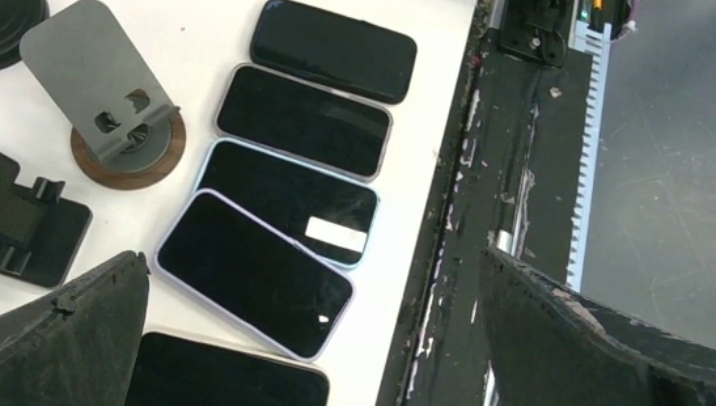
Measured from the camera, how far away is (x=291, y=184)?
0.47 metres

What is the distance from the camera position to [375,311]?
0.46 m

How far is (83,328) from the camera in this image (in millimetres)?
103

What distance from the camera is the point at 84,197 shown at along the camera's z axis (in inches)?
17.39

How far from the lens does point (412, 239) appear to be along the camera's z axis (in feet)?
1.60

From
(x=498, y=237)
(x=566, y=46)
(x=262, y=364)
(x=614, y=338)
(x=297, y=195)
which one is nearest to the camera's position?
(x=614, y=338)

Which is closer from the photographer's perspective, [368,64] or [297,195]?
[297,195]

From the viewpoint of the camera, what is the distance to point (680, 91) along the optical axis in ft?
1.98

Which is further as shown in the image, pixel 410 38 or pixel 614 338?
pixel 410 38

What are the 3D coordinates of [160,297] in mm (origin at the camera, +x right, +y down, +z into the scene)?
(-153, 73, 429)

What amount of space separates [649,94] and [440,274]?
11.96 inches

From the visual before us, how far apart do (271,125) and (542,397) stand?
407 millimetres

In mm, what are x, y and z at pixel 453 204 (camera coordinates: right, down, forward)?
(83, 2, 508)

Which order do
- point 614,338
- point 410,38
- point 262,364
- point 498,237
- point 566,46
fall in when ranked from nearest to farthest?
point 614,338
point 262,364
point 498,237
point 410,38
point 566,46

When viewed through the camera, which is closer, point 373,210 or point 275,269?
point 275,269

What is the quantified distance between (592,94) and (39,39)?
0.49m

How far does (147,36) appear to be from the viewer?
49.9 cm

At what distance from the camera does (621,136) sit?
1.861ft

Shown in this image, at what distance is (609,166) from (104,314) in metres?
0.53

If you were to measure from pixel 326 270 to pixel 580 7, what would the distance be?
1.333 feet

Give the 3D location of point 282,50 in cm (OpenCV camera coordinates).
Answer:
(-7.1, -14.1, 51.5)

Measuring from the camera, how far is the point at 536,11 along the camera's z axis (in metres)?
0.59

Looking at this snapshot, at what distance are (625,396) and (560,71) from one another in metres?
0.55
